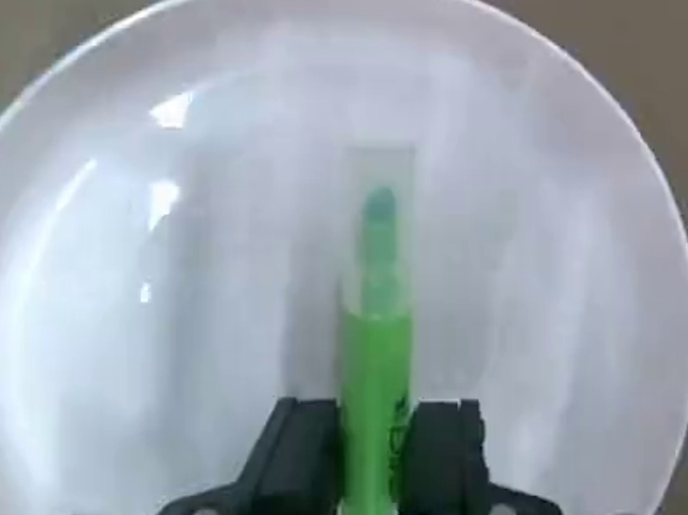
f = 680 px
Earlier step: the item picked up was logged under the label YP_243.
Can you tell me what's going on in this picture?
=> A black two-fingered gripper holds a green marker with a see-through cap over a shiny white round plate.
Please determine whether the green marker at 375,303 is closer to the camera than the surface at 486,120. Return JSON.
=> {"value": true}
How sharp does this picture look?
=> Somewhat blurry and soft
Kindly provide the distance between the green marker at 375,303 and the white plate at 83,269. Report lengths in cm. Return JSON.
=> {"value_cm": 7.1}
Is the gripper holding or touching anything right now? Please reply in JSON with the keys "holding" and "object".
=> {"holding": true, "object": "green marker with a clear cap"}
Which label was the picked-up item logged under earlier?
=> It was logged under the label YP_243.
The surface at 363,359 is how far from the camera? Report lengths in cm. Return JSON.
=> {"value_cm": 13.2}
